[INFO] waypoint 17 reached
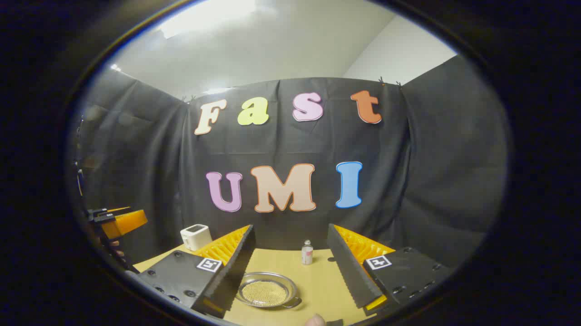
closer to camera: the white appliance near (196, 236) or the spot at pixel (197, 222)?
white appliance near (196, 236)
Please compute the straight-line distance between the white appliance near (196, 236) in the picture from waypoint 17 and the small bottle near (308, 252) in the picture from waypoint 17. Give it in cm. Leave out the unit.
68.0
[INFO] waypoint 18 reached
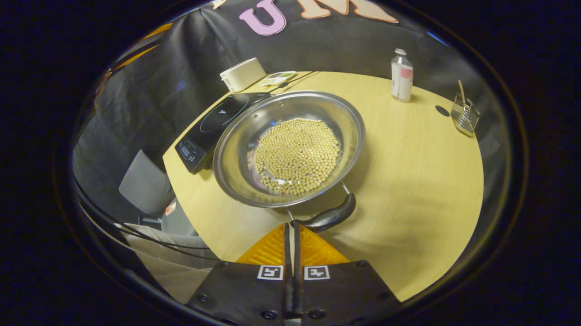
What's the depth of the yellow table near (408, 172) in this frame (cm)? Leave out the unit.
20.0
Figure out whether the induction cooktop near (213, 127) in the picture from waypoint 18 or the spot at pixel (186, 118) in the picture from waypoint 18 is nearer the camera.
induction cooktop near (213, 127) in the picture from waypoint 18
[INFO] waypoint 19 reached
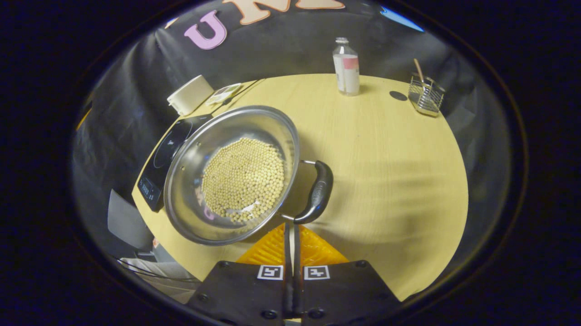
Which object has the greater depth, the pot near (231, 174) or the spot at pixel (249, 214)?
pot near (231, 174)
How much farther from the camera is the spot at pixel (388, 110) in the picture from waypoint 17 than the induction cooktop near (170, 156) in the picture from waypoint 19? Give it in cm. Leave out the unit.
55.4
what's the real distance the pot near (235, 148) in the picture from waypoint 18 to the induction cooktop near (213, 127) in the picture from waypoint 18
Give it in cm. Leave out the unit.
15.2
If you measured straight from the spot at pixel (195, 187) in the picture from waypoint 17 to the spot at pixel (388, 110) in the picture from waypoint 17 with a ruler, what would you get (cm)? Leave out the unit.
161.3
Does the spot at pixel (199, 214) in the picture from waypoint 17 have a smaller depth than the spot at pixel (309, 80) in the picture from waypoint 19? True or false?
false
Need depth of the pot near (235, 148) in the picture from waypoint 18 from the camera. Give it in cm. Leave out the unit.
27.4
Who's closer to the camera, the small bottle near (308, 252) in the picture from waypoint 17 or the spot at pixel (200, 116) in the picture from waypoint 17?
small bottle near (308, 252) in the picture from waypoint 17
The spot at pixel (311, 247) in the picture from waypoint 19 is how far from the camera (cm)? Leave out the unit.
9.9
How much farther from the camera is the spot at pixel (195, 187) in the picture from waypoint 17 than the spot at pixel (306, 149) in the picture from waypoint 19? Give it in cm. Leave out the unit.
65.7
